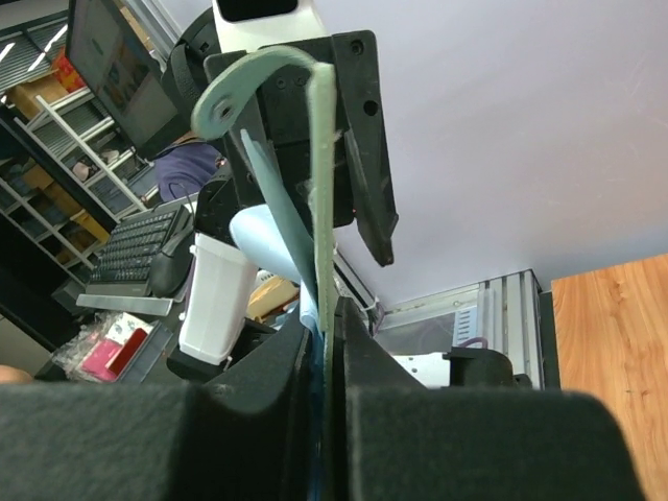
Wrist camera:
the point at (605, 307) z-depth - 593 mm.
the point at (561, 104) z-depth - 556 mm.
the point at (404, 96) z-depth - 608 mm.
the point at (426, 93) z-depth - 597 mm.
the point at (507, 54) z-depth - 538 mm.
